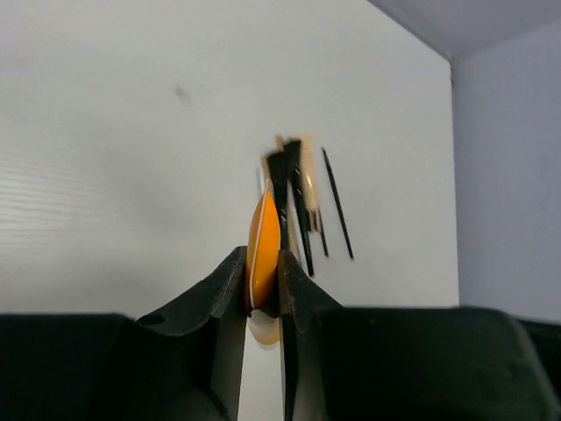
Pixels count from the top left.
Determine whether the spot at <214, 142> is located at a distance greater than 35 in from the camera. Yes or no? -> no
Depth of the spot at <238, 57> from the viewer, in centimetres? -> 39.4 cm
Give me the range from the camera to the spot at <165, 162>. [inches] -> 13.0 in
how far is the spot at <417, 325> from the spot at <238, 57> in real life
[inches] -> 16.3 in
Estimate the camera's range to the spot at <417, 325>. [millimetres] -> 33 mm
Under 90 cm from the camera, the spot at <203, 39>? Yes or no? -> yes
